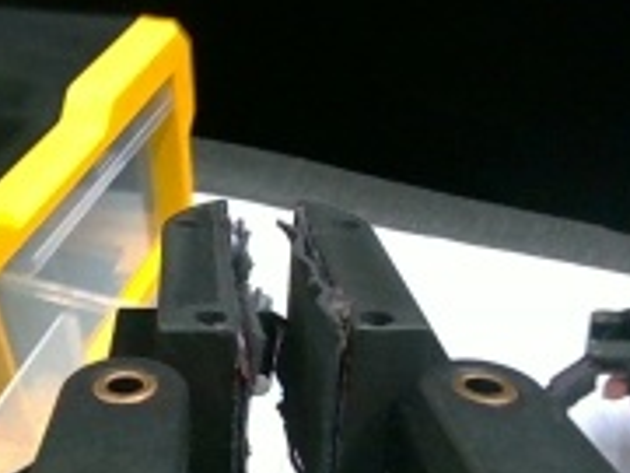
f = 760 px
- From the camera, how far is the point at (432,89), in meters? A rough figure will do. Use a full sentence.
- The depth of the point at (432,89) is 1.4 meters.
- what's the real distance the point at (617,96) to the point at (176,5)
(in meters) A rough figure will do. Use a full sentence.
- The point at (617,96) and the point at (176,5) sit about 0.8 meters from each other.
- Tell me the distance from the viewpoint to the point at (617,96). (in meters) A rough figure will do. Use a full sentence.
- The image puts the point at (617,96) at a depth of 1.4 meters.
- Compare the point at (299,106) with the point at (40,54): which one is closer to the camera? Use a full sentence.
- From the camera's viewpoint, the closer of the point at (299,106) and the point at (40,54) is the point at (40,54).
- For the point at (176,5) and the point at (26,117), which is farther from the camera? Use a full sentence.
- Of the point at (176,5) and the point at (26,117), the one farther from the camera is the point at (176,5).
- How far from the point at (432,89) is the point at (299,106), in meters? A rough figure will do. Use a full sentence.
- In the real scene, the point at (299,106) and the point at (432,89) are separated by 0.3 meters, point to point.
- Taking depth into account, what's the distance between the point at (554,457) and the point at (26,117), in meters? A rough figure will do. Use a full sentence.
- In the real scene, the point at (554,457) and the point at (26,117) are separated by 0.2 meters, point to point.
